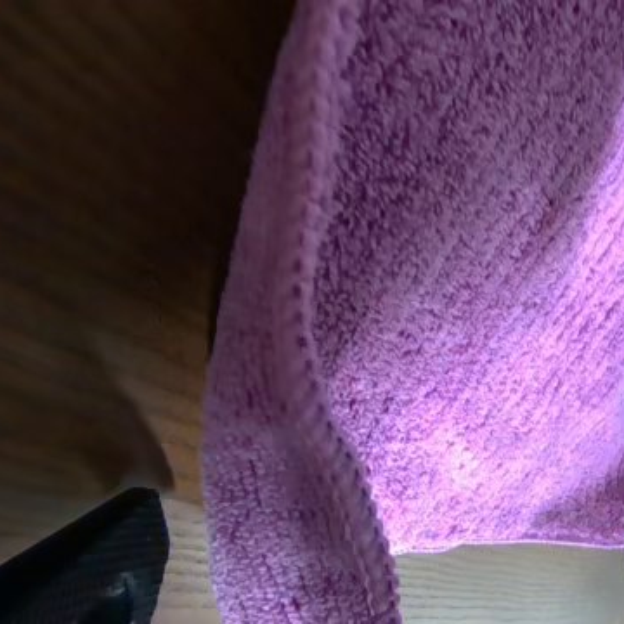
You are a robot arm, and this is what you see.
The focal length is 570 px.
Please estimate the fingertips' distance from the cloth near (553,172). Around 8.2cm
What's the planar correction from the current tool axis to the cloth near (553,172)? Right 3.8cm, up 4.5cm
